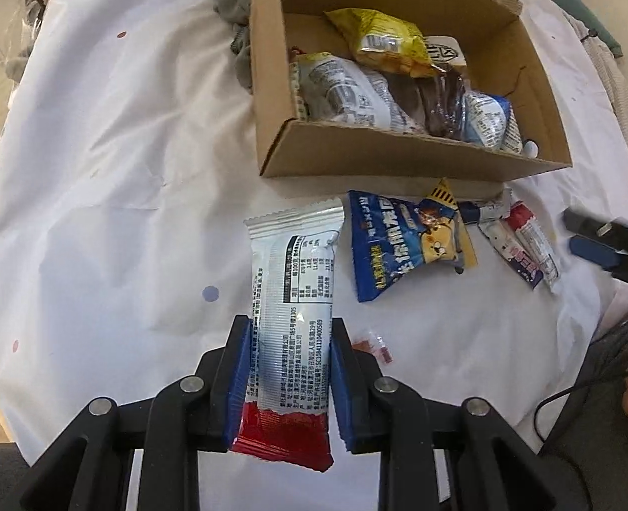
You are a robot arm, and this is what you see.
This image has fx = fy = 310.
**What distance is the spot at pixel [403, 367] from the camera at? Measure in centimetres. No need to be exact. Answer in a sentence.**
The depth of the spot at pixel [403, 367] is 20 cm.

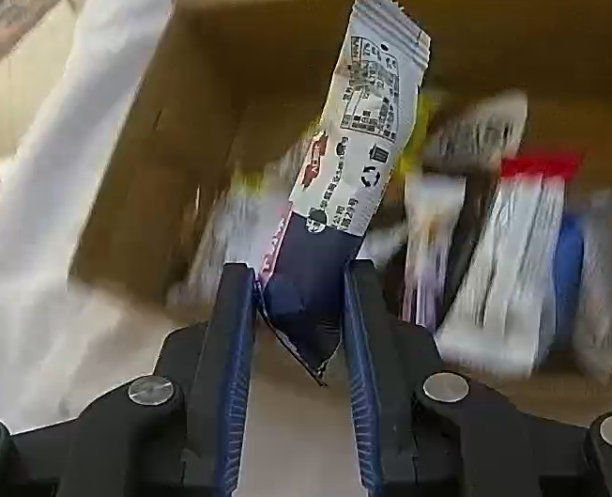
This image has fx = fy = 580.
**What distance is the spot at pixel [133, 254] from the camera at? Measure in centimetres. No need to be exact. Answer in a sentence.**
The depth of the spot at pixel [133, 254] is 32 cm.

